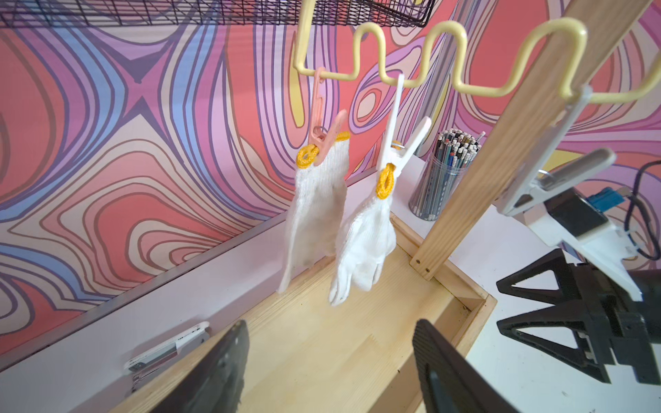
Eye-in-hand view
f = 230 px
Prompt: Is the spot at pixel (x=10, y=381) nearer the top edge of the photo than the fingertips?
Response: no

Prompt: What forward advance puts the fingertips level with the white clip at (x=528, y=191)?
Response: 0.127 meters

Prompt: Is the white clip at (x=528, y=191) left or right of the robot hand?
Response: right

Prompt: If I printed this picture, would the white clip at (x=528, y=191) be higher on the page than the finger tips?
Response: yes

